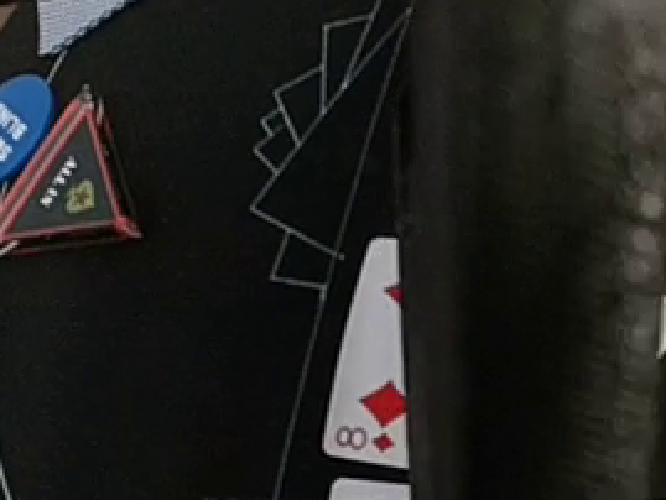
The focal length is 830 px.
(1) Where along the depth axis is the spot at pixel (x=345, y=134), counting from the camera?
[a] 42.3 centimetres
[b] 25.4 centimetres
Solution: b
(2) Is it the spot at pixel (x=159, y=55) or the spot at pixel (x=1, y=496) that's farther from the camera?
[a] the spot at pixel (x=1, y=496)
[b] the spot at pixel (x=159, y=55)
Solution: b
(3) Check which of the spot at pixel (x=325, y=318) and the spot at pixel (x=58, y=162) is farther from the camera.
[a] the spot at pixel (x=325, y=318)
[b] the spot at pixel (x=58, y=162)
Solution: b
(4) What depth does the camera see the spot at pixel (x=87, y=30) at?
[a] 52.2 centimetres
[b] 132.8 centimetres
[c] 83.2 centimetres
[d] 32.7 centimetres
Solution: d
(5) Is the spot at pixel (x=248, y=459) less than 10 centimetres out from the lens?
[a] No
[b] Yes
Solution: a
